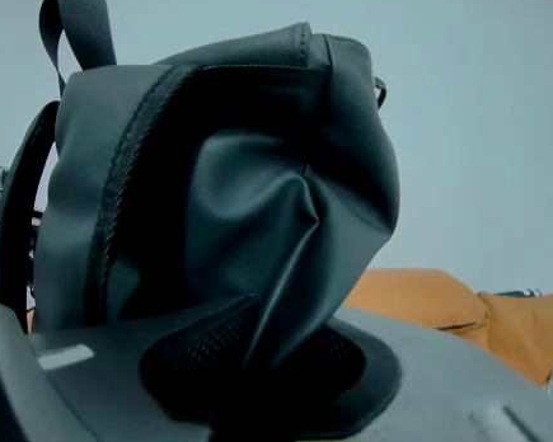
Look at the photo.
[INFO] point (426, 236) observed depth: 39.5 cm
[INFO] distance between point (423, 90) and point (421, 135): 11.1 cm
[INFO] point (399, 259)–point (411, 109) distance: 35.3 cm
